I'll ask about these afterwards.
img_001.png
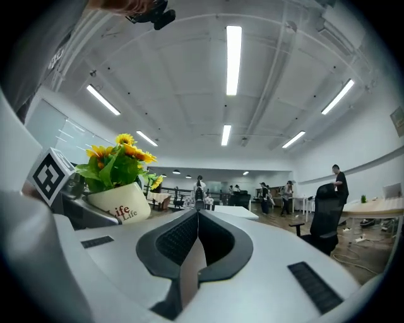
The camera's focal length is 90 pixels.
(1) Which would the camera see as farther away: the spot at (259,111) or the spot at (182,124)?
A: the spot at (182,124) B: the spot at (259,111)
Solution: A
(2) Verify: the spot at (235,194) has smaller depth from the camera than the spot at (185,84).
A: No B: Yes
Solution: A
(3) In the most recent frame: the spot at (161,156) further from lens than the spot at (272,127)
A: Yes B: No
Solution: A
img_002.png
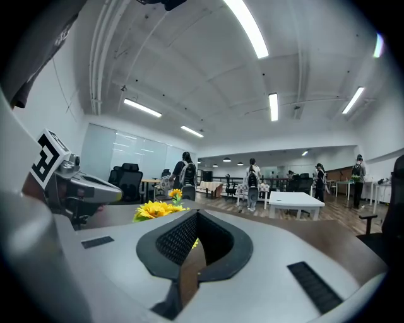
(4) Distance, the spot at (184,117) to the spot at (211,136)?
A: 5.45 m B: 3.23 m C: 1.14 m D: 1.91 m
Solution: D
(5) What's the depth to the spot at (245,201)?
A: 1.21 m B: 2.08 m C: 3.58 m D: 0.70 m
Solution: C
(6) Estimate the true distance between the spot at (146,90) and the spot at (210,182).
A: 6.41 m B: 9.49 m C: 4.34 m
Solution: C
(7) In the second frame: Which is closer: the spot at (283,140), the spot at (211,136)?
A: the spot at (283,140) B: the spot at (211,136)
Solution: A
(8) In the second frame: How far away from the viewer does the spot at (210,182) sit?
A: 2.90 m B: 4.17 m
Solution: B
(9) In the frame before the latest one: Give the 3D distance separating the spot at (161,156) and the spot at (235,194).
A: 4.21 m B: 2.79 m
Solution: A
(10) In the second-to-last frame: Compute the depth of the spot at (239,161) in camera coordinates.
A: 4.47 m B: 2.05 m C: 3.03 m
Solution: A
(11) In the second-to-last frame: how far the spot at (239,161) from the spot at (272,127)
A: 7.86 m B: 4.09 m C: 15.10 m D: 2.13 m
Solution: D
